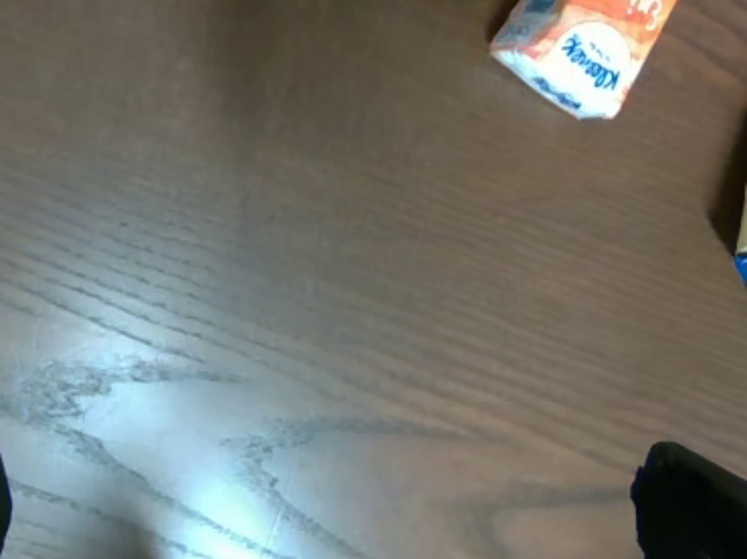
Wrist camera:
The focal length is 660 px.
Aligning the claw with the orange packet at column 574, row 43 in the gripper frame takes 97 millimeters right and 34 millimeters up.
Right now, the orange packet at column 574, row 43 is 211 millimeters from the gripper tips.
